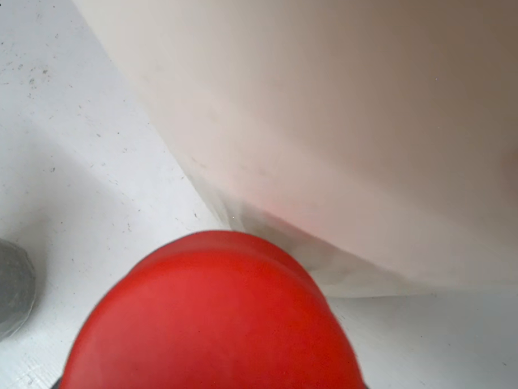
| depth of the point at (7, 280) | 241 mm |
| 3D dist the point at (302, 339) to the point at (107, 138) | 290 mm |
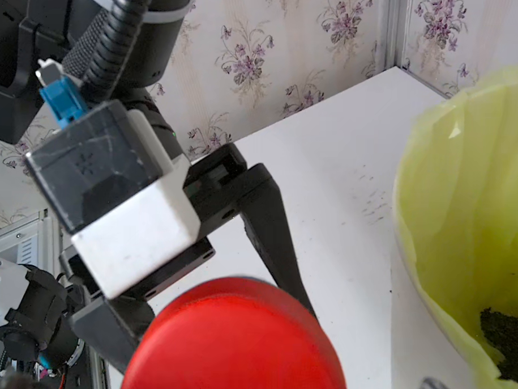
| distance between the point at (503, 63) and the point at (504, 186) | 414 mm |
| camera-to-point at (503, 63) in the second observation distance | 665 mm |
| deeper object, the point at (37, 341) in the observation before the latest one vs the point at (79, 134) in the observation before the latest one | the point at (79, 134) in the observation before the latest one |
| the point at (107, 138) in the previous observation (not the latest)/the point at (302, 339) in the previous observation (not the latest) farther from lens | the point at (107, 138) in the previous observation (not the latest) |
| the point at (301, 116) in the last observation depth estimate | 799 mm |
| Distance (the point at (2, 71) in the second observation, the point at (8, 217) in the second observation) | 665 mm |
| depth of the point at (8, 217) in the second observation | 719 mm |
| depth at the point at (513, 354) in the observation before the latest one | 279 mm |
